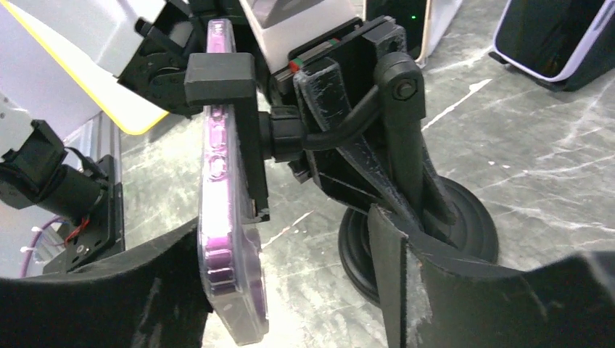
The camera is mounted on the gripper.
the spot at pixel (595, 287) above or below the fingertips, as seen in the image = below
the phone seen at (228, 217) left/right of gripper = left
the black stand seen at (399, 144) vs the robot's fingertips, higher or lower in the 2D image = higher
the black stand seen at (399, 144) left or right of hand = right
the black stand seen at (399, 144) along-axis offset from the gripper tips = 3 centimetres
